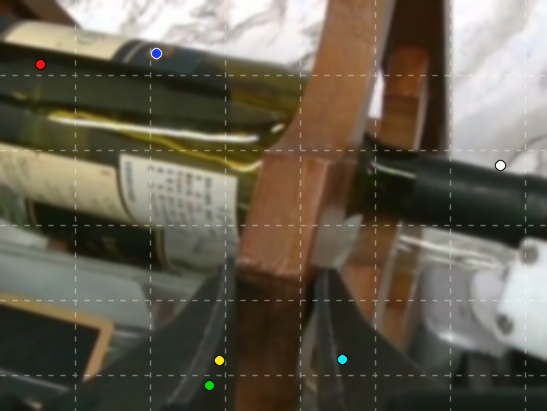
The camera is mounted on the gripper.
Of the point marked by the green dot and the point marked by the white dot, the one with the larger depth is the point marked by the white dot.
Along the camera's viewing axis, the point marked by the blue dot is 25.2 cm out.
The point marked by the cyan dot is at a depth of 9.1 cm.
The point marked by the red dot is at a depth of 25.3 cm.
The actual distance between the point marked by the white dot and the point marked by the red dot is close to 26.7 cm.
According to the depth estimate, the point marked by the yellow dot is 9.1 cm from the camera.
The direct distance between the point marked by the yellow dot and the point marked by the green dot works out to 0.9 cm.
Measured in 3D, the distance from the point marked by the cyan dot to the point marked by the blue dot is 18.9 cm.
